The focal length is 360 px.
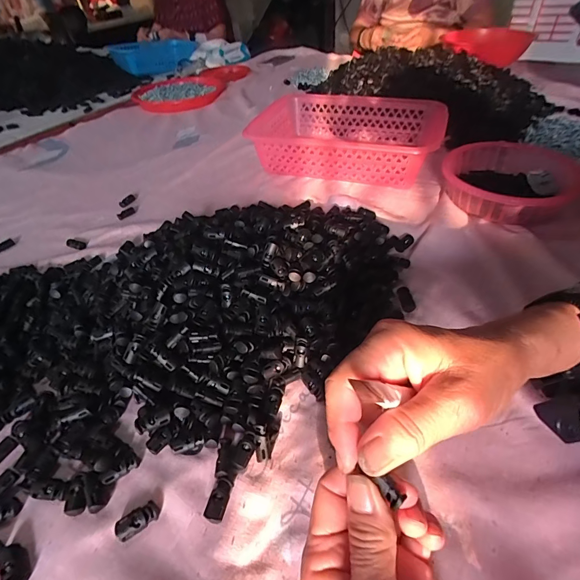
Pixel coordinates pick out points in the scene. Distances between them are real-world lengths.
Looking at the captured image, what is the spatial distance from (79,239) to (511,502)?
1.858 ft

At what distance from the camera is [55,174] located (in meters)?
0.664

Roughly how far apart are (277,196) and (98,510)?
45.3 centimetres

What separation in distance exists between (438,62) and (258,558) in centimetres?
92.5

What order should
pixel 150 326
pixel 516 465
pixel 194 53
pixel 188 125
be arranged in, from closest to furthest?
pixel 516 465, pixel 150 326, pixel 188 125, pixel 194 53

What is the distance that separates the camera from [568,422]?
24.4 cm

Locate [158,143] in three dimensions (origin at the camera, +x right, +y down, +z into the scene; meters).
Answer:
(-0.276, -0.309, 0.750)

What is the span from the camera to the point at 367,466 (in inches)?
6.83

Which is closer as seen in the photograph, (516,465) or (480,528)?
(480,528)

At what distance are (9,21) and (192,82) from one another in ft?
4.580

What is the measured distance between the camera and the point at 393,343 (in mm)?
200

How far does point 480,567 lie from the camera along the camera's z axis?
8.62 inches

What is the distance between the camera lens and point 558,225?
1.498 feet

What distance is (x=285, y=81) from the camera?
0.997m

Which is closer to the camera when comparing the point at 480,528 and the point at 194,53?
the point at 480,528

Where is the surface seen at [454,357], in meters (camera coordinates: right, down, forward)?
(0.091, 0.037, 0.197)

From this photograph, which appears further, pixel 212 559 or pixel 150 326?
pixel 150 326

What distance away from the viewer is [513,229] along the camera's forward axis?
1.509 ft

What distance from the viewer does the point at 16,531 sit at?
25.2 centimetres

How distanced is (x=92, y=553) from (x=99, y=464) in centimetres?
5.5

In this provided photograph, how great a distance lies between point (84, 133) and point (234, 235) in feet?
2.065

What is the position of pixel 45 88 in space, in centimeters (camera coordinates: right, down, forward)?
(-67.4, -55.6, 98.2)

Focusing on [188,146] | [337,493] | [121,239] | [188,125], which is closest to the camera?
[337,493]
